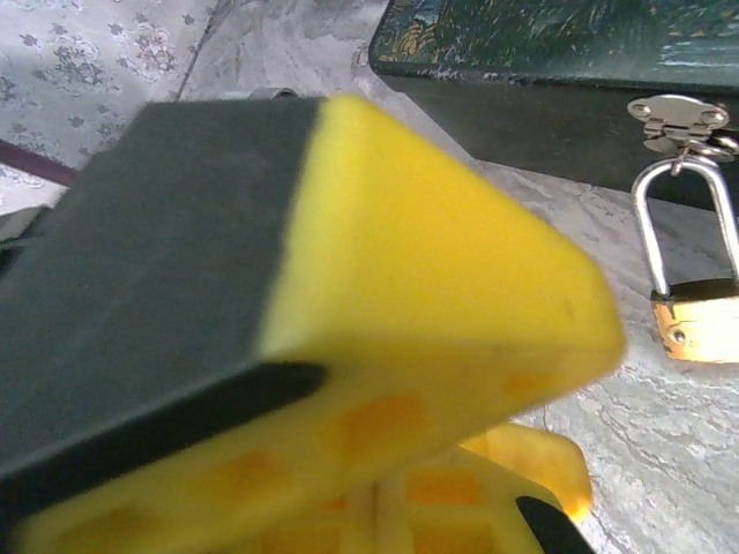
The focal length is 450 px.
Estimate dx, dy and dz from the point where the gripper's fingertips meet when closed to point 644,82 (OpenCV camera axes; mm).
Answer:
(68, -84, 18)

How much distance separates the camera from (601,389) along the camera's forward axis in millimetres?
177

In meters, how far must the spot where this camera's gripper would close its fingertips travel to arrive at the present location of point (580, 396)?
0.122

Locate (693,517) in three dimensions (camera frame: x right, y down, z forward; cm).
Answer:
(10.8, 8.1, 15.0)

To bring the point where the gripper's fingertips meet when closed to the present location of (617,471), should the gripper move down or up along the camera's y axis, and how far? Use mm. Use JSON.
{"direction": "down", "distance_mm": 37}

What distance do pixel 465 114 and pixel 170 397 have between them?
0.177 m

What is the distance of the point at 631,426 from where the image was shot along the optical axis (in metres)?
0.168

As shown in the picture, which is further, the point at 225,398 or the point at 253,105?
the point at 253,105

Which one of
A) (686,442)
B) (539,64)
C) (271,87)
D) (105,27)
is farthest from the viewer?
(105,27)

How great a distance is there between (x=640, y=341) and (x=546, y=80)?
0.107 meters

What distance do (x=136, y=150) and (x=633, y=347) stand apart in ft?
0.597

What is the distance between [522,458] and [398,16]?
0.168 metres

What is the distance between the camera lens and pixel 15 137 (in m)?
0.492

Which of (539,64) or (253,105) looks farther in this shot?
(539,64)

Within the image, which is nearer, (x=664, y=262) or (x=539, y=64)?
(x=539, y=64)

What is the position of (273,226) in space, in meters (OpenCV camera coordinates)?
(-0.008, -0.004, 0.039)

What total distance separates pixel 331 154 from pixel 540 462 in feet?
0.268

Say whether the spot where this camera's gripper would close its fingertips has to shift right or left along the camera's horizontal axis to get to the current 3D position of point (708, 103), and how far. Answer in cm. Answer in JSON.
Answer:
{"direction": "right", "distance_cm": 7.8}

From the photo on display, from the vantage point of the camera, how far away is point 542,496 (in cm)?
6.3

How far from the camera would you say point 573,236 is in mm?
200

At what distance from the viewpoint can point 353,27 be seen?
0.346m

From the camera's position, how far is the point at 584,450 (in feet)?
0.574

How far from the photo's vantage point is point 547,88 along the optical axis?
0.430 ft

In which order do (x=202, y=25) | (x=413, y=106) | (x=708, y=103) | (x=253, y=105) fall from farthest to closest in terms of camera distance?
1. (x=202, y=25)
2. (x=413, y=106)
3. (x=708, y=103)
4. (x=253, y=105)

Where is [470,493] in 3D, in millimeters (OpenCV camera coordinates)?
(15, 33, 68)

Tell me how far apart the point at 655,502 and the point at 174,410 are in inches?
7.26

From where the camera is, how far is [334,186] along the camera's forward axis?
0.041 meters
